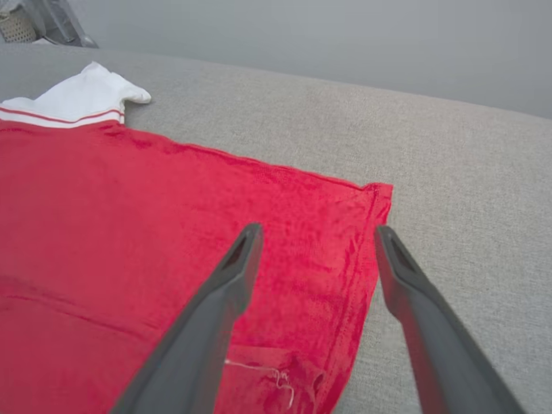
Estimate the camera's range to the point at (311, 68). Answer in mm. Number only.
493

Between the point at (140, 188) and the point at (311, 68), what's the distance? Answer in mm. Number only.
381

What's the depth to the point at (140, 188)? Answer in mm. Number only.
244

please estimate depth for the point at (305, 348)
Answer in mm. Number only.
170

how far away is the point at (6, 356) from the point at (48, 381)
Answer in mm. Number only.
34

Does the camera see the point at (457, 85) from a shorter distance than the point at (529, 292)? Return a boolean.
False

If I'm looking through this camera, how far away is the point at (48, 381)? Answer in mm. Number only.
169

